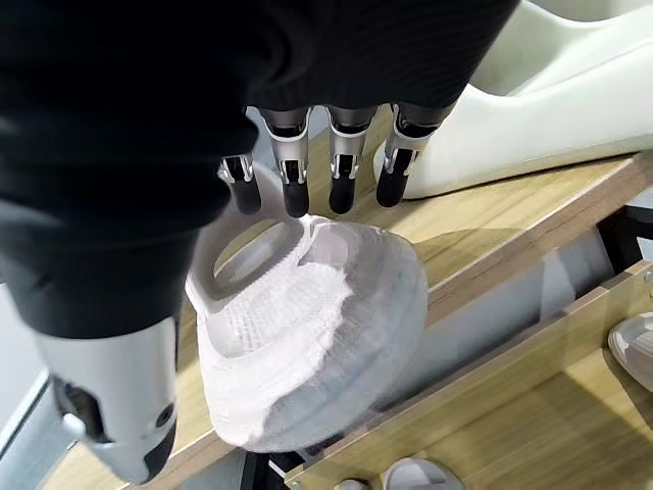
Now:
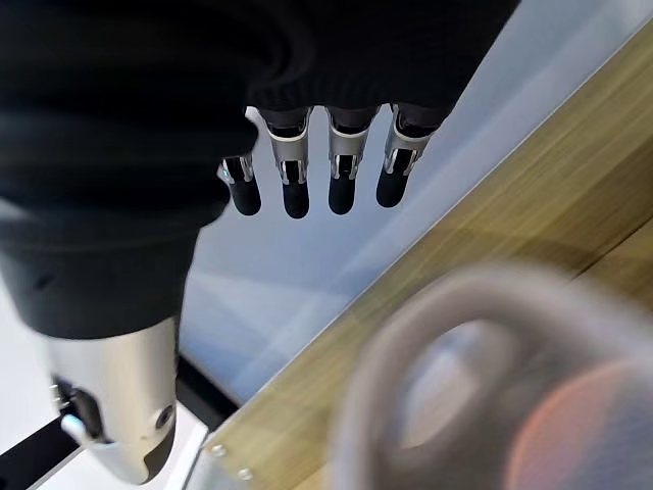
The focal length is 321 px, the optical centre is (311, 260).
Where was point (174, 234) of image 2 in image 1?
on the gripper
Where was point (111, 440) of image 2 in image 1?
on the gripper
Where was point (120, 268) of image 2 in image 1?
on the gripper
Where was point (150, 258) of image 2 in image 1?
on the gripper
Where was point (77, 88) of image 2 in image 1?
on the gripper
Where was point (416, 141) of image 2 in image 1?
on the gripper
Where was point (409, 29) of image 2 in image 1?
on the gripper
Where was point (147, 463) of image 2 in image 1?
on the gripper
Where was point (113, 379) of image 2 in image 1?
moved
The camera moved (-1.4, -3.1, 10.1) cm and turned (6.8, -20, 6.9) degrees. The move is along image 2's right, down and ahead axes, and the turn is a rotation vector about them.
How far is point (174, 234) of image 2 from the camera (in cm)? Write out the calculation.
Match in image 1: it moves with the camera, so can't triangulate
Depth by eye ~ 6.1 cm
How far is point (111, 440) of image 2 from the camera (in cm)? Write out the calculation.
Match in image 1: it moves with the camera, so can't triangulate
Depth by eye ~ 8.4 cm
